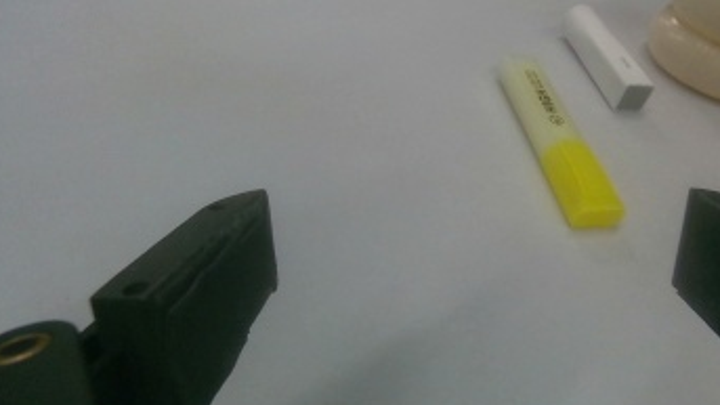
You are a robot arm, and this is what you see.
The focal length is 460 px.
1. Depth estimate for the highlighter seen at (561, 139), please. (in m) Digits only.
0.213
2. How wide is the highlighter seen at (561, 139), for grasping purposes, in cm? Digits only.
2.3
